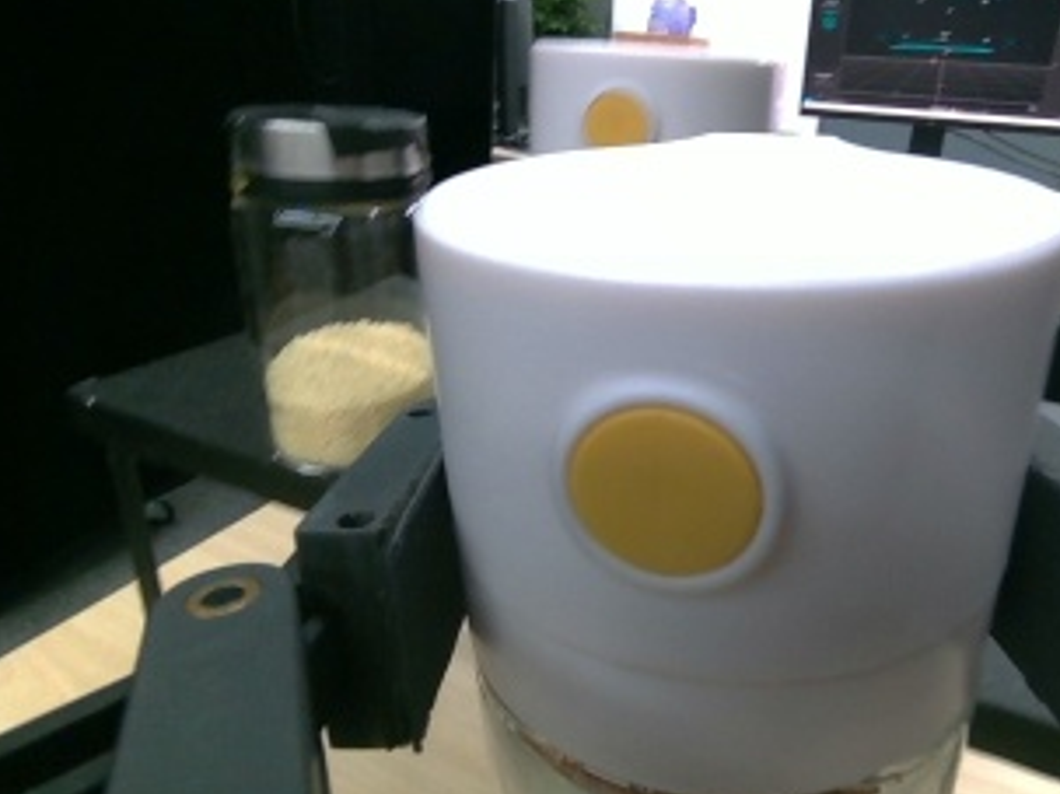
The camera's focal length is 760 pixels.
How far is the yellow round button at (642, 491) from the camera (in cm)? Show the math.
Actual span ≈ 1.5 cm
Endpoints: (568, 491), (760, 491)
Span in pixels = 760 − 568 = 192 px
Depth = focal length × actual span / span in pixels = 760 × 1.5 / 192 = 5.9 cm
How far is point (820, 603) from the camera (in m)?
0.06
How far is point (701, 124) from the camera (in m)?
0.16
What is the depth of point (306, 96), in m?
1.46
